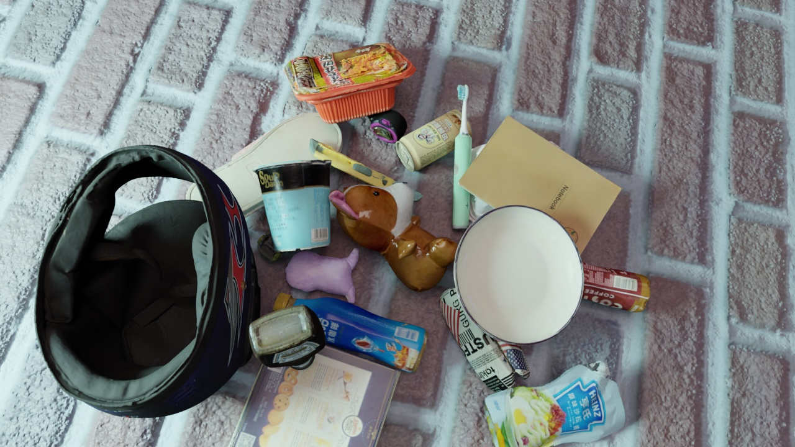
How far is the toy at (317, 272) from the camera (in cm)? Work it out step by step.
Edges: (285, 268), (354, 268)
True size ≈ 10.1 cm
Apparent size = 354 - 285 = 69 px
Focal length ≈ 570 px
Distance from the camera = focal length × true size / apparent size = 570 × 10.1 / 69 = 83.4 cm
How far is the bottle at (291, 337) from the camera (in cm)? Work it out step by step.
Edges: (249, 337), (325, 337)
True size ≈ 9.1 cm
Apparent size = 325 - 249 = 76 px
Distance from the camera = focal length × true size / apparent size = 570 × 9.1 / 76 = 68.2 cm
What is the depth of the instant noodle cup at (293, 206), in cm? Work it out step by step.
Edges: (293, 162), (293, 251)
True size ≈ 12.4 cm
Apparent size = 251 - 162 = 89 px
Distance from the camera = focal length × true size / apparent size = 570 × 12.4 / 89 = 79.4 cm
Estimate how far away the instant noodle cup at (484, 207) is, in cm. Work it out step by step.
Edges: (469, 222), (553, 142)
True size ≈ 18.4 cm
Apparent size = √((553 - 469)² + (222 - 142)²) = 116 px
Distance from the camera = focal length × true size / apparent size = 570 × 18.4 / 116 = 90.4 cm
